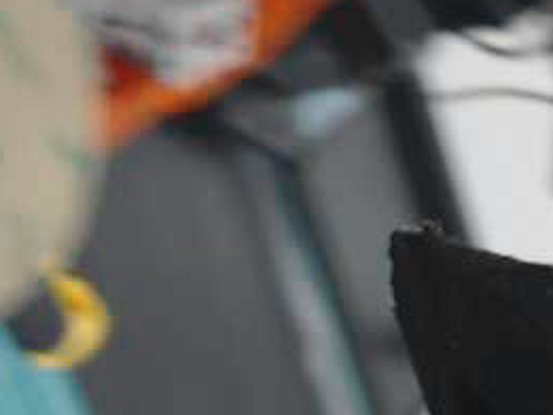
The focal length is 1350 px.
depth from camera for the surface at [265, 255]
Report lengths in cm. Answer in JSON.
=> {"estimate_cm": 79.0}
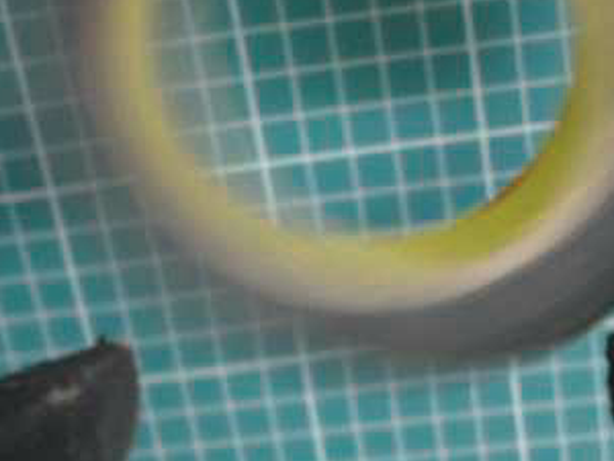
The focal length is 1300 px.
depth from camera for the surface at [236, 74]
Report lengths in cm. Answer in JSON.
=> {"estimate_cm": 28.9}
